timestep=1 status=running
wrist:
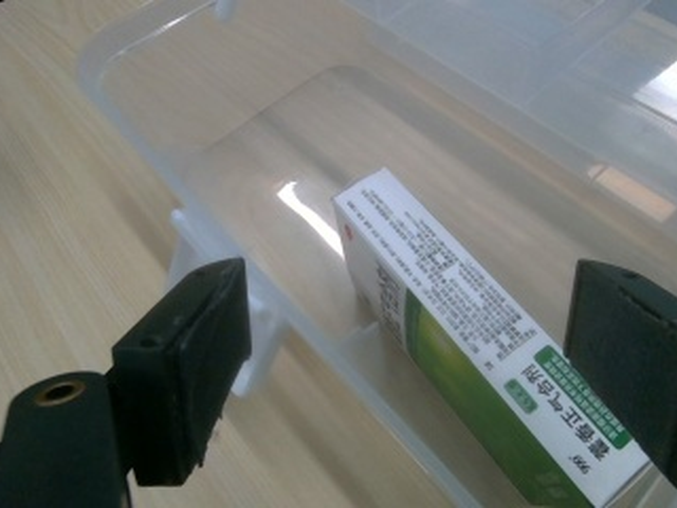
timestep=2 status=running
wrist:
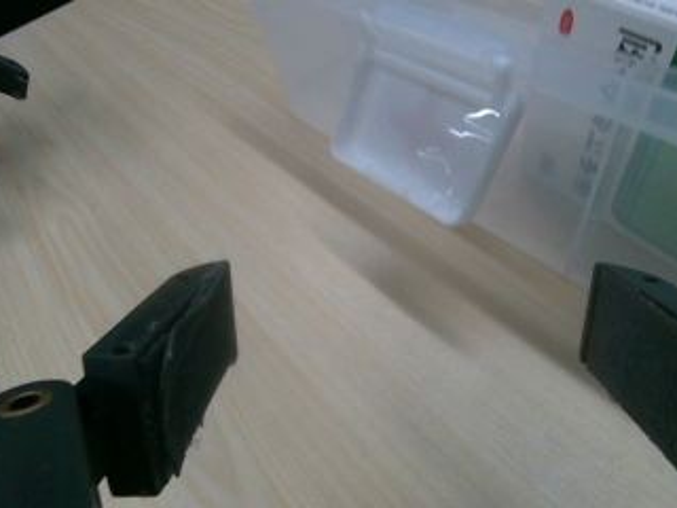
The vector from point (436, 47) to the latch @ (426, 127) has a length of 3 centimeters.
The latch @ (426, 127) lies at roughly 16 centimeters from the camera.
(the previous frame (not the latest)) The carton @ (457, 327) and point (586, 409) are 5 centimeters apart.
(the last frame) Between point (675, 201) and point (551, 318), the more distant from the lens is point (551, 318).
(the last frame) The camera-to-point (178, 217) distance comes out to 27 centimeters.
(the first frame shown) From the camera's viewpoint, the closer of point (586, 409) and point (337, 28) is point (586, 409).
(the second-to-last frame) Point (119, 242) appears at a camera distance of 31 centimeters.
